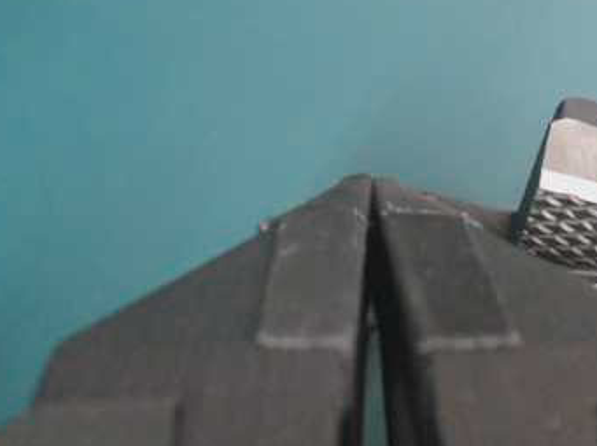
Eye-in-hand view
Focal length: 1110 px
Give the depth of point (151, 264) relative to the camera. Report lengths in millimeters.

approximately 248 mm

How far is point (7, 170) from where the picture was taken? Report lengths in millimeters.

approximately 260 mm

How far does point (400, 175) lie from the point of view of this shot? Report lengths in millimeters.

approximately 267 mm

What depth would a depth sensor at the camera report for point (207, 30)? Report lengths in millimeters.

approximately 287 mm

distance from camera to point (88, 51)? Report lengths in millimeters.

approximately 281 mm

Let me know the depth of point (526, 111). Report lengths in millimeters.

approximately 280 mm

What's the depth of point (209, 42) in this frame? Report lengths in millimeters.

approximately 285 mm

